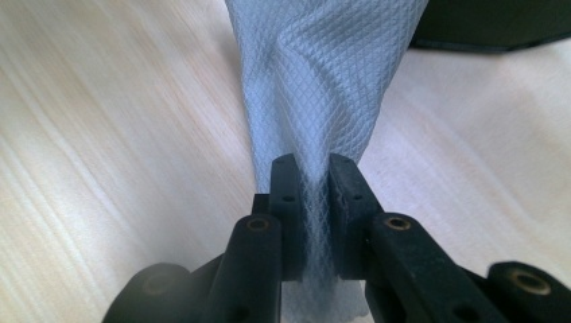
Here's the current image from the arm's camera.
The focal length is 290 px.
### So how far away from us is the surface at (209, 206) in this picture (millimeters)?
134 mm

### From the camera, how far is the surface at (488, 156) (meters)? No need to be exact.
0.13 m

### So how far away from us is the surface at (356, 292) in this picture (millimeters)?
93 mm

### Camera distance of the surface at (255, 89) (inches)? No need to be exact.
4 in

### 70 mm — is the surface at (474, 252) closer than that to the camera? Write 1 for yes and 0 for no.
0

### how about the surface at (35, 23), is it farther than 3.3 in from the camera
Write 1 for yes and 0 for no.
1

